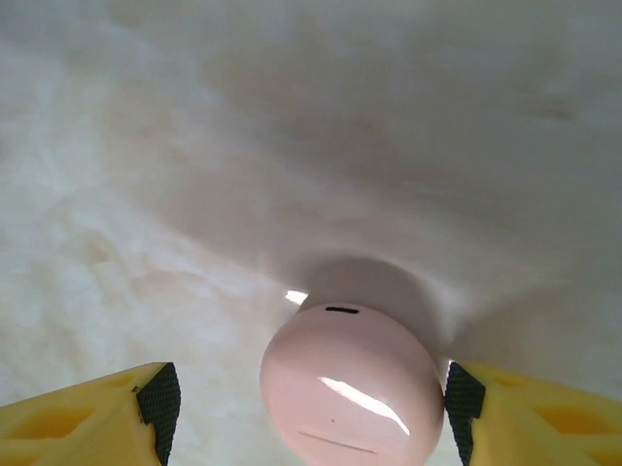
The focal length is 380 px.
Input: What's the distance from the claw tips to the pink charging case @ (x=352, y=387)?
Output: Distance is 1.0 cm.
